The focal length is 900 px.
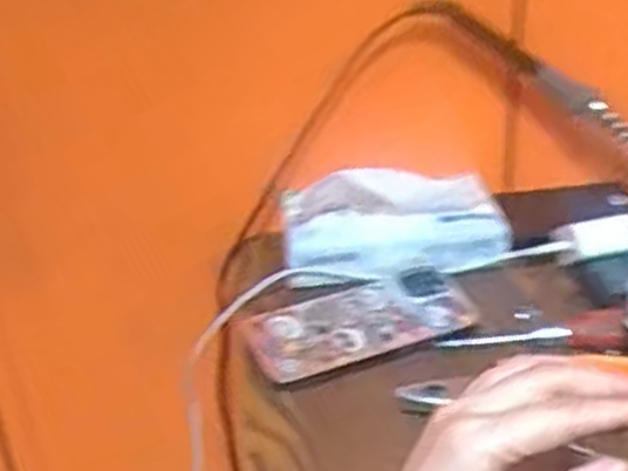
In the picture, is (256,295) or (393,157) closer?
(256,295)

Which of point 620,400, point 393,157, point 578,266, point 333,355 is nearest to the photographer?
point 620,400

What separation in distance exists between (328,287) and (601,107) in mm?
222

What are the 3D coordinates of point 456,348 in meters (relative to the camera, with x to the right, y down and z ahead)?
(0.088, 0.070, 0.561)

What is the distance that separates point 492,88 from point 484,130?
0.046 m

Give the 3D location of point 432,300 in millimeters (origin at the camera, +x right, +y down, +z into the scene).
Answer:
(78, 43, 593)

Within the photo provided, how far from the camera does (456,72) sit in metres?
0.665

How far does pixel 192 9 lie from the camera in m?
0.380

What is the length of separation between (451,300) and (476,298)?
4.1 centimetres

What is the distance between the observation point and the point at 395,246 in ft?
2.041

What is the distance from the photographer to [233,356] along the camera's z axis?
0.566 meters

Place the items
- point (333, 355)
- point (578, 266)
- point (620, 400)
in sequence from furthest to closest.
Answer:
point (578, 266), point (333, 355), point (620, 400)

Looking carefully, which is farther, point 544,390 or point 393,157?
point 393,157

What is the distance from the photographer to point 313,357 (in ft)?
1.839

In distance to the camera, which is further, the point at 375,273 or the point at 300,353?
the point at 375,273

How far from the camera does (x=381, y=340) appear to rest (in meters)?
0.563

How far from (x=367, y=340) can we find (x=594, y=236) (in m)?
0.174

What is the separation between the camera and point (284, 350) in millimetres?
564

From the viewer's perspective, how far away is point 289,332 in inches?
22.66

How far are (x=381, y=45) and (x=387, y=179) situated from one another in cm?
9.1

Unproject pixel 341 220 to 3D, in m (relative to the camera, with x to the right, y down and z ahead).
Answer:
(0.019, -0.010, 0.620)

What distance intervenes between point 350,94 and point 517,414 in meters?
0.327

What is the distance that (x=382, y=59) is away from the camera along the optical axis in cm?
60.8
